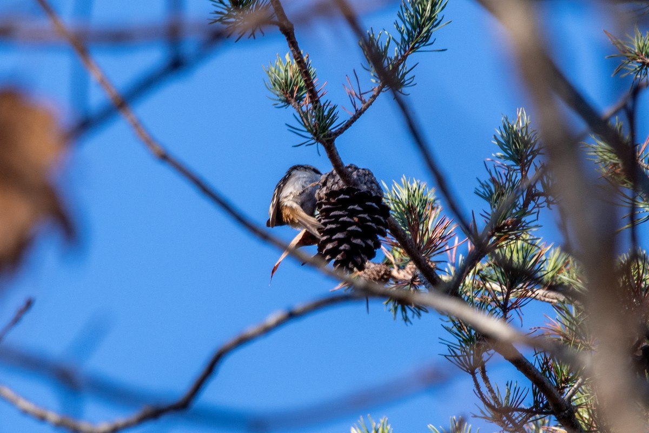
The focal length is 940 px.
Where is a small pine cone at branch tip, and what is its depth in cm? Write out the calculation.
Position in the image: (350, 218)
Edges: (350, 164), (350, 270)
Size in pixels = 270 - 164 = 106 px
Physical size ≈ 6.3 cm
Distance from the camera = focal length × physical size / size in pixels = 940 × 6.3 / 106 = 55.9 cm
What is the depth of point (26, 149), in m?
0.360
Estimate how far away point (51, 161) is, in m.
0.359
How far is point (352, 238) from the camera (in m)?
0.549
